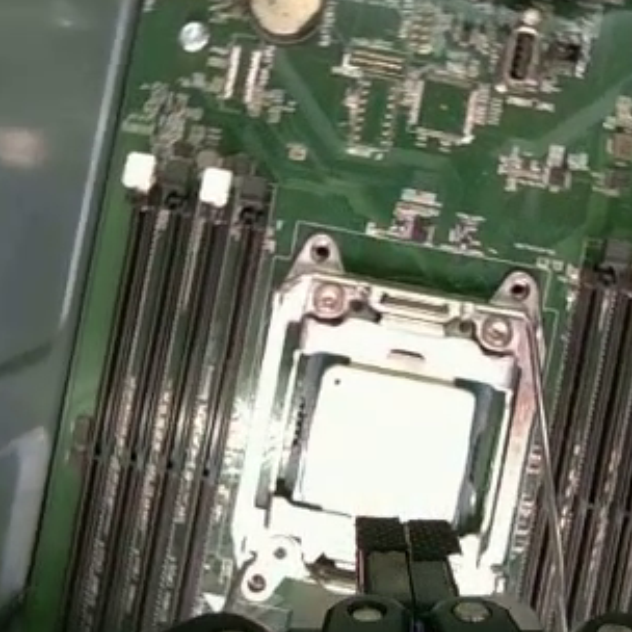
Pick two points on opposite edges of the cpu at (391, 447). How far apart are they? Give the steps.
Real span ≈ 4.3 cm
Opposite edges: (307, 431), (466, 462)
Span in the image = √((466 - 307)² + (462 - 431)²) = 162 px
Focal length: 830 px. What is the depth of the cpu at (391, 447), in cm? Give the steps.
Depth = focal length × real span / span in the image = 830 × 4.3 / 162 = 22.0 cm
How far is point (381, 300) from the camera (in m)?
0.222
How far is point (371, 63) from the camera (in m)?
0.230
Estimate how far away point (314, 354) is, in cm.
22.5
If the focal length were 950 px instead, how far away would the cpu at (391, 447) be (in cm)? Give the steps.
Depth = focal length × real span / span in the image = 950 × 4.3 / 162 = 25.2 cm
